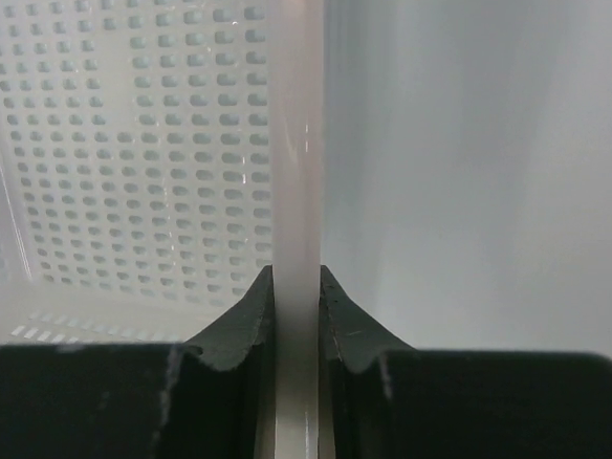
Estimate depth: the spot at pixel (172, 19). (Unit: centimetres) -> 19.9
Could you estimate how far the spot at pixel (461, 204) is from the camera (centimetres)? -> 19.8
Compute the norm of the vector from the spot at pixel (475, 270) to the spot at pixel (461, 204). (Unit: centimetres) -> 3.5
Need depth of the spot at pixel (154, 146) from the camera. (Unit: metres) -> 0.224
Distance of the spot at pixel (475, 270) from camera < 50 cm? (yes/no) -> yes
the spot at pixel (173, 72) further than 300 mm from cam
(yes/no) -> no
